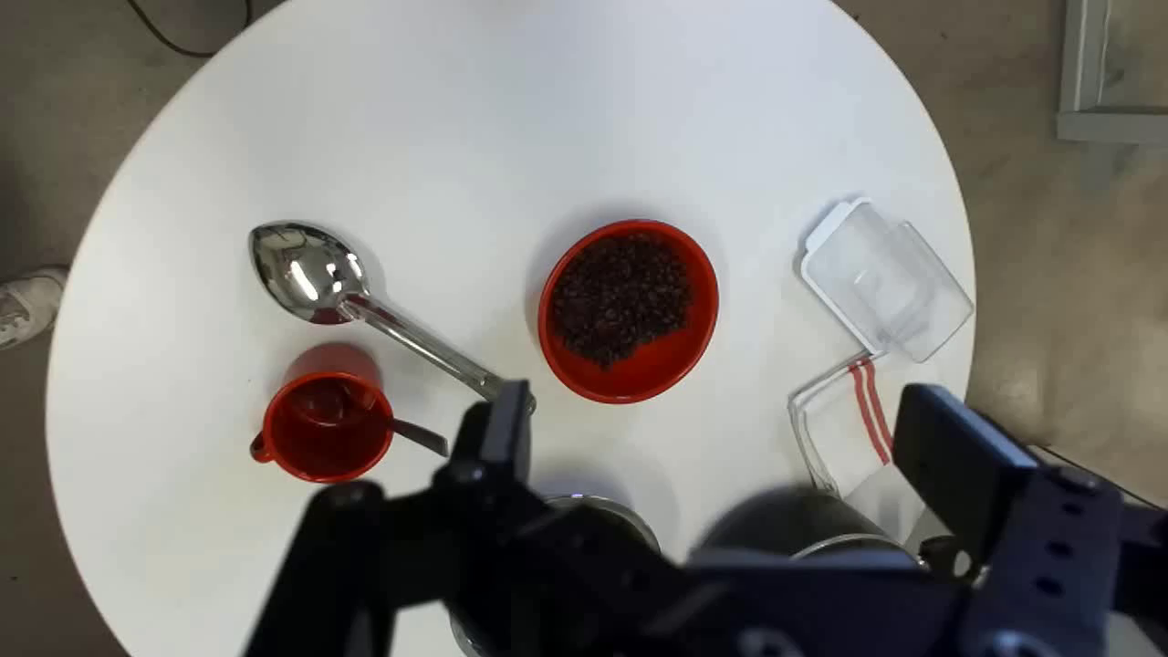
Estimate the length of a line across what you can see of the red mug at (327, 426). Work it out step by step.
Real size ≈ 11.1 cm
Edge pixels: (305, 479), (361, 350)
Size in pixels = √((361 - 305)² + (479 - 350)²) = 141 px
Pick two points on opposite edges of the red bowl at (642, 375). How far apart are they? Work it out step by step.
Real size ≈ 16.4 cm
Edge pixels: (560, 379), (696, 243)
Size in pixels = √((696 - 560)² + (379 - 243)²) = 192 px
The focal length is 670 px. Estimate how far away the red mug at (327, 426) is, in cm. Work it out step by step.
Distance = focal length · real size / size in pixels = 670 · 11.1 / 141 = 52.7 cm
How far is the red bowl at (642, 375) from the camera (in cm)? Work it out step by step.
Distance = focal length · real size / size in pixels = 670 · 16.4 / 192 = 57.2 cm
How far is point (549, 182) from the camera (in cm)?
56.0
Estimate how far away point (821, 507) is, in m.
0.69
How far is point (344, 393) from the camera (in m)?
0.56
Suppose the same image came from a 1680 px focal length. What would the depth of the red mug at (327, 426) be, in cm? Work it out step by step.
Distance = focal length · real size / size in pixels = 1680 · 11.1 / 141 = 132.3 cm
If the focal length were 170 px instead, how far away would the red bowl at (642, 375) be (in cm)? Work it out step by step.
Distance = focal length · real size / size in pixels = 170 · 16.4 / 192 = 14.5 cm
